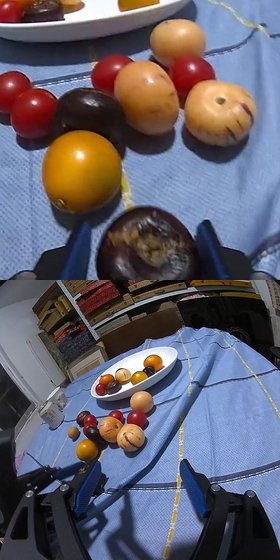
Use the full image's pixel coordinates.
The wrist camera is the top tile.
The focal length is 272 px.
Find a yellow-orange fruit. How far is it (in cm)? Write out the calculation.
Pixel: (81, 171)
Edge pixels: (81, 130), (81, 215)
Size in the image = 215 - 130 = 85 px
Physical size ≈ 3.8 cm
Distance = focal length × physical size / size in the image = 272 × 3.8 / 85 = 12.2 cm
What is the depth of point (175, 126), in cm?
16.9
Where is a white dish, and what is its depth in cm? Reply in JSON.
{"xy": [173, 3], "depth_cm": 19.9}
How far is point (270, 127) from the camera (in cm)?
16.0
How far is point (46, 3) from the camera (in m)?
0.21
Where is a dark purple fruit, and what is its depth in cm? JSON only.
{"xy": [149, 261], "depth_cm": 10.1}
